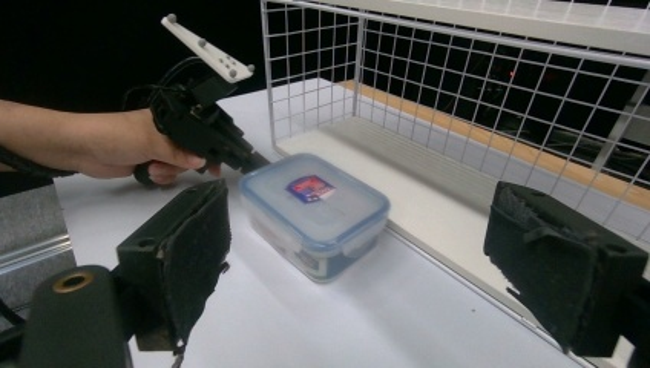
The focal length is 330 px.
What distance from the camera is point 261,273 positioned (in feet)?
0.926

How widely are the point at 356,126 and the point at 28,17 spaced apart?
0.845 metres

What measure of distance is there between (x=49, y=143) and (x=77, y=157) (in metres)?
0.024

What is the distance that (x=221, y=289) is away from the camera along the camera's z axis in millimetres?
268

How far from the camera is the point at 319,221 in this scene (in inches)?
10.33

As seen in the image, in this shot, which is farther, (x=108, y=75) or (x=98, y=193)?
(x=108, y=75)

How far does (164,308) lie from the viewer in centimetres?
6.4

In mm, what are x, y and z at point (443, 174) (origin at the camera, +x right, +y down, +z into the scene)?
(141, -11, 394)

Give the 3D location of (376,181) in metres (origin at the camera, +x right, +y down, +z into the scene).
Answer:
(0.059, -0.002, 0.377)

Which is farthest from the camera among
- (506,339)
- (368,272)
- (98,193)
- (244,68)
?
(98,193)

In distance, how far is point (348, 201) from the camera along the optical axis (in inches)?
11.23

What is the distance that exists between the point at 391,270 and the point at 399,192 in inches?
3.96

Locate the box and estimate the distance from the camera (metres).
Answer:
(316, 212), 0.272 metres

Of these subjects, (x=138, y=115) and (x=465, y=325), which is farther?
(x=138, y=115)

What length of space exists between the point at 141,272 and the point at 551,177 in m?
0.468

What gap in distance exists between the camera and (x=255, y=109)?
1.893 feet

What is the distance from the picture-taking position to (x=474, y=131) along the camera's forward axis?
53.2 centimetres

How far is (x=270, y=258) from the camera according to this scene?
0.296 meters
